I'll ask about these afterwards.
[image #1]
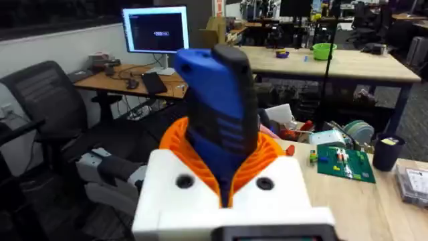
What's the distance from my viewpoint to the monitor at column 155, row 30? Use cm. approx. 198 centimetres
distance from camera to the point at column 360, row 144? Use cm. approx. 105 centimetres
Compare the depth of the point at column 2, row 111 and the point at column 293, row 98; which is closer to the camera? the point at column 2, row 111
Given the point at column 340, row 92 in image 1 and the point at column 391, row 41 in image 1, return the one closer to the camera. the point at column 340, row 92 in image 1
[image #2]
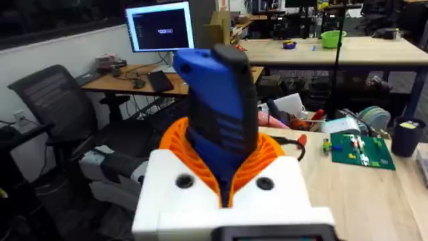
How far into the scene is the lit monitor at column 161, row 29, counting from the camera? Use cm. approx. 196 centimetres
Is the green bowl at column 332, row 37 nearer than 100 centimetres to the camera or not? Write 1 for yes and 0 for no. 0
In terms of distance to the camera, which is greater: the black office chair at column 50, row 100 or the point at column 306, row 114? the black office chair at column 50, row 100
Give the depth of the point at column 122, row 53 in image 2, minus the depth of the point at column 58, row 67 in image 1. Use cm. 100 centimetres
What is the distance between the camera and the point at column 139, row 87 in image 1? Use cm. approx. 182 centimetres
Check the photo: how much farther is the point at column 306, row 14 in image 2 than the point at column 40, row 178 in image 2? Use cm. approx. 289 centimetres
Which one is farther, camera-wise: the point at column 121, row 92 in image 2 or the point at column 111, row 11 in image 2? the point at column 111, row 11 in image 2
